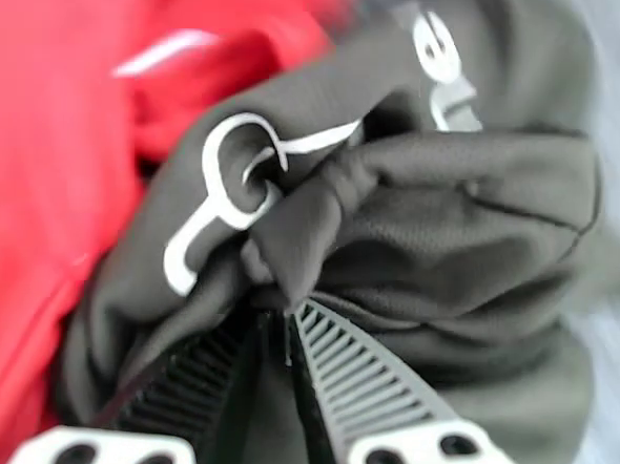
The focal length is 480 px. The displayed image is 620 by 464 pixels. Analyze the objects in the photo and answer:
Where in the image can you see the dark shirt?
(440, 219)

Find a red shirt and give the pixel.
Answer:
(49, 135)

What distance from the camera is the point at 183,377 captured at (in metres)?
0.09

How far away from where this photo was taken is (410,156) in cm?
11.8

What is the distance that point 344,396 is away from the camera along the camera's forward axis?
8.9 centimetres

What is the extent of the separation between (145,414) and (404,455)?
44 millimetres

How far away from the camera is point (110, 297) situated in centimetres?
11.5

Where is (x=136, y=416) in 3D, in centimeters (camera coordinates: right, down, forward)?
(-3.0, 3.2, 8.2)

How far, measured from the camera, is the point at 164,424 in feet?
0.27

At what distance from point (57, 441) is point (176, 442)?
1.8 centimetres

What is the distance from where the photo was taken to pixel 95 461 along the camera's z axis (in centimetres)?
7.0

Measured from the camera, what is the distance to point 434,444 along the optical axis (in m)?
0.07

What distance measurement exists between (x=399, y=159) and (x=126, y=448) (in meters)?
0.08

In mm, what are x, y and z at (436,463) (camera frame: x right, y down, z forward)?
(19, 34, 73)

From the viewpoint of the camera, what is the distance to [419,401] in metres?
0.09

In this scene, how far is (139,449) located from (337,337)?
46 millimetres
